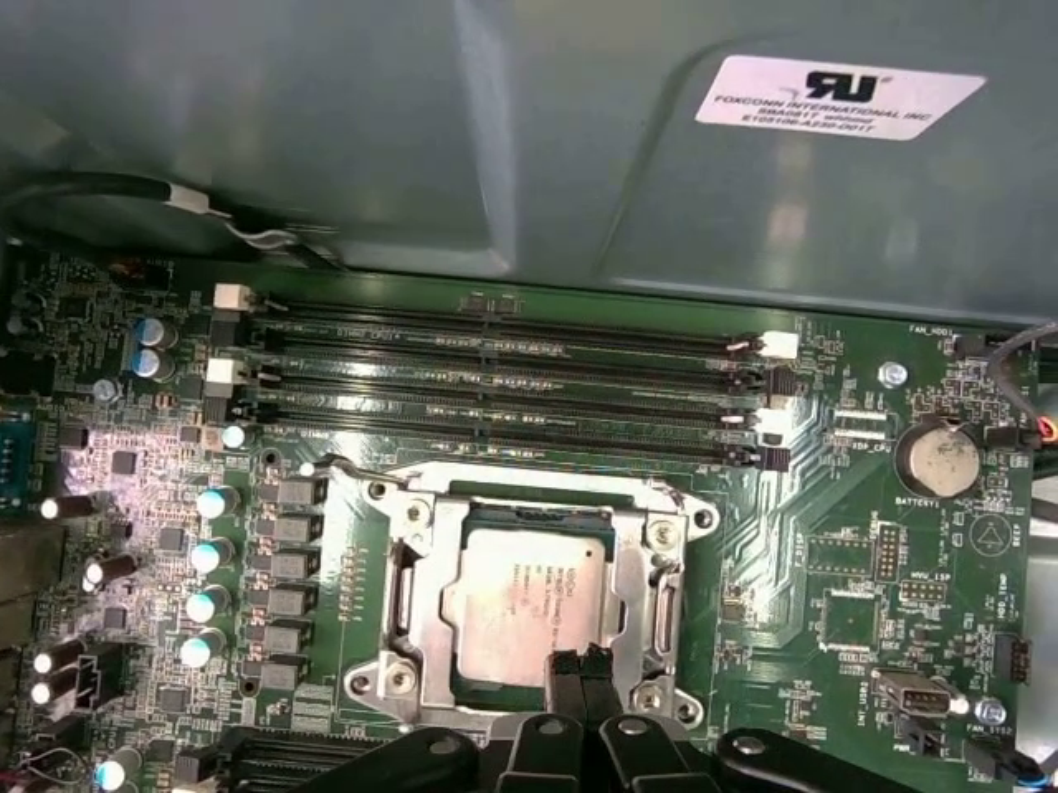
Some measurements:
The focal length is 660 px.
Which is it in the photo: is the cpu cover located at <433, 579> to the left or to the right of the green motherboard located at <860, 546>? Left.
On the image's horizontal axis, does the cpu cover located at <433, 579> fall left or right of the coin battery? Left.
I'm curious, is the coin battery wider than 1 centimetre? Yes.
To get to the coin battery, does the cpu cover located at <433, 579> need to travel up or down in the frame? Up.
